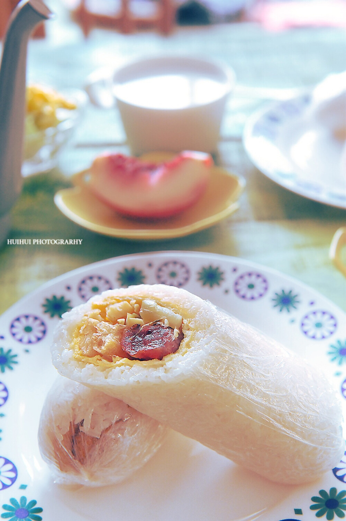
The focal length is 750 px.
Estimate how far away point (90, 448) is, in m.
0.381
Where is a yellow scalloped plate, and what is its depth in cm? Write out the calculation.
Location: (155, 229)
Endpoints: (63, 213), (238, 202)
Apparent span = √((238 - 63)² + (213 - 202)²) = 175 px
True span ≈ 12.2 cm
Distance from the camera = focal length · true span / apparent span = 750 · 12.2 / 175 = 52.3 cm
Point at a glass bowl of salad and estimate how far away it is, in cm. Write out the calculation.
Location: (49, 125)
Endpoints: (30, 175), (63, 90)
Apparent span = √((63 - 30)² + (175 - 90)²) = 91 px
True span ≈ 6.7 cm
Distance from the camera = focal length · true span / apparent span = 750 · 6.7 / 91 = 55.2 cm
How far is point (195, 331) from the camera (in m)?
0.381
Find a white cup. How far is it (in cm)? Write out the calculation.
Location: (168, 102)
Endpoints: (90, 98), (225, 104)
Apparent span = √((225 - 90)² + (104 - 98)²) = 135 px
True span ≈ 10.5 cm
Distance from the camera = focal length · true span / apparent span = 750 · 10.5 / 135 = 58.3 cm
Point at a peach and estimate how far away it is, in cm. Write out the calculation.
Location: (149, 183)
Endpoints: (89, 186), (208, 181)
Apparent span = √((208 - 89)² + (186 - 181)²) = 119 px
True span ≈ 8.3 cm
Distance from the camera = focal length · true span / apparent span = 750 · 8.3 / 119 = 52.3 cm
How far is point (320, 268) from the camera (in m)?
0.494
